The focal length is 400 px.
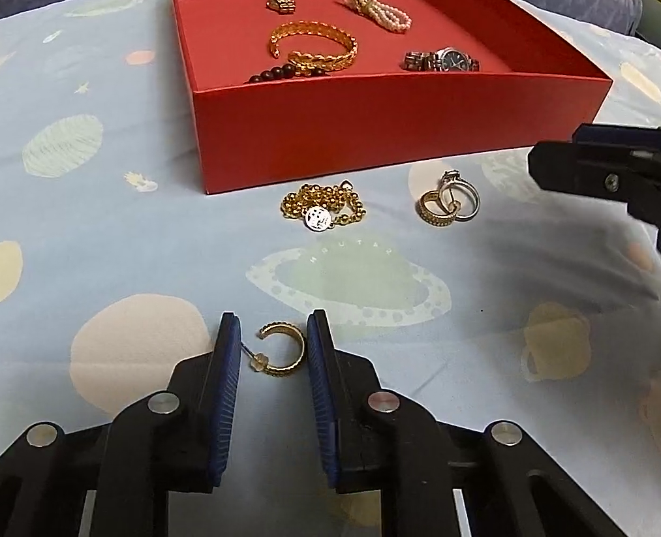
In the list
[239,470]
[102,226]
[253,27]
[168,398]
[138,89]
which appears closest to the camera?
[168,398]

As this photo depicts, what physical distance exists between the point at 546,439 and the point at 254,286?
11.9 cm

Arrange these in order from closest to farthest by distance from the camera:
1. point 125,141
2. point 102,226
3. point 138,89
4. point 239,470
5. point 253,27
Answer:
point 239,470 → point 102,226 → point 125,141 → point 138,89 → point 253,27

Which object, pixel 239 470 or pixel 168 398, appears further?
pixel 239 470

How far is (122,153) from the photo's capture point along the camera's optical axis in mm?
165

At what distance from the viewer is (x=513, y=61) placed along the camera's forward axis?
0.254 m

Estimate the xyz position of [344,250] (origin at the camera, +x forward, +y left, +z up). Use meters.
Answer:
(0.152, -0.005, 0.007)

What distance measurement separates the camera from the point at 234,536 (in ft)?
0.307

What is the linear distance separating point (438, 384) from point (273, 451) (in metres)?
0.057

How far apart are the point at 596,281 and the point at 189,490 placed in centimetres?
18.1

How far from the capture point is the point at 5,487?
46 millimetres

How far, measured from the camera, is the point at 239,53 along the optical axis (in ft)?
0.719

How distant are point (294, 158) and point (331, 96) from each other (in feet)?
0.099

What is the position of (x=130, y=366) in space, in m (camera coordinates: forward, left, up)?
(0.116, 0.063, -0.033)

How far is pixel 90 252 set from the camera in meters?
0.135

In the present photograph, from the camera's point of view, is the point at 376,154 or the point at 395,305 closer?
the point at 395,305

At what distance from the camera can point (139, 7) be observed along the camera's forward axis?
0.836ft

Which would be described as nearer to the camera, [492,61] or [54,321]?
[54,321]

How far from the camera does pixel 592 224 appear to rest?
0.180 m

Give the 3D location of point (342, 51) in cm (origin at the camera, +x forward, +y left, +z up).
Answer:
(23.5, -1.1, 13.9)

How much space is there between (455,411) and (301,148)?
0.363ft

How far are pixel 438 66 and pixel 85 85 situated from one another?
217 millimetres

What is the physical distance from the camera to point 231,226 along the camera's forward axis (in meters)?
0.151
